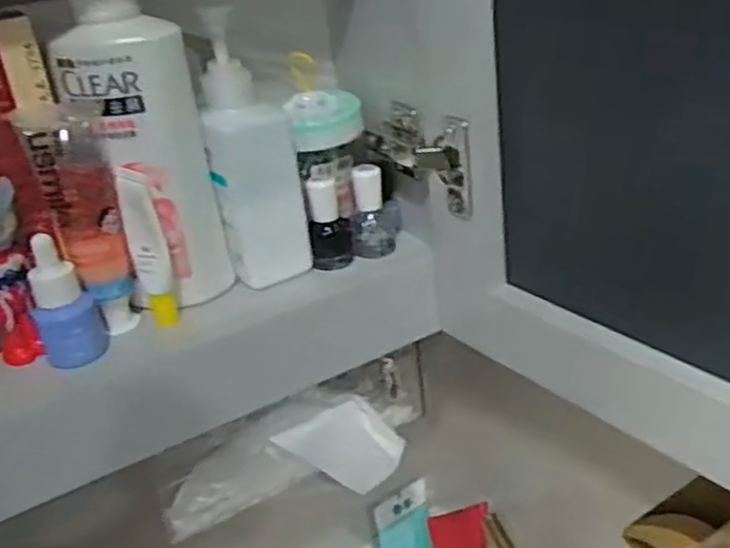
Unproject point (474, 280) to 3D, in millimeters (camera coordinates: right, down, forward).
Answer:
(71, 4, 505)

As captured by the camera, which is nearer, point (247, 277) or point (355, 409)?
point (247, 277)

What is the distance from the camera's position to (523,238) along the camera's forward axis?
48.5 centimetres

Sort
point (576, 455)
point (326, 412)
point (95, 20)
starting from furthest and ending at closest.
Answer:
1. point (576, 455)
2. point (326, 412)
3. point (95, 20)

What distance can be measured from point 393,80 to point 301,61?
0.068 metres

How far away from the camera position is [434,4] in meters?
0.437

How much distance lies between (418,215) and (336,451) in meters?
0.180

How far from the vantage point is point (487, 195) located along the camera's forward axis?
46.9 cm

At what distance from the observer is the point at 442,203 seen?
496 mm

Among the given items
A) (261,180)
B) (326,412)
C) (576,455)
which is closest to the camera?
(261,180)

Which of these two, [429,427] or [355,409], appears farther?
[429,427]

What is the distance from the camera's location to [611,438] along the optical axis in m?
0.698

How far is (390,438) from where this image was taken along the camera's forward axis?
575 mm

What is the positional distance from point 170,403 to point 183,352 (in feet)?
0.117

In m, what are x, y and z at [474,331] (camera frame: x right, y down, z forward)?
(0.075, 0.039, 0.530)

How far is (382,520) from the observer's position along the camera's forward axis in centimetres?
69.8

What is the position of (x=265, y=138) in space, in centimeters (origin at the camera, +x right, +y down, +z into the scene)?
(-5.9, -8.0, 46.4)

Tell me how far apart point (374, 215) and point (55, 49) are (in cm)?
21.7

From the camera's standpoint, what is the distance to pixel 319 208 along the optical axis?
0.514 m

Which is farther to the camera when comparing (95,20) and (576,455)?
(576,455)

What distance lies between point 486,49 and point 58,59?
0.779 feet

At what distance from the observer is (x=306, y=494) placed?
28.44 inches

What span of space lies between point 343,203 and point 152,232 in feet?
0.426
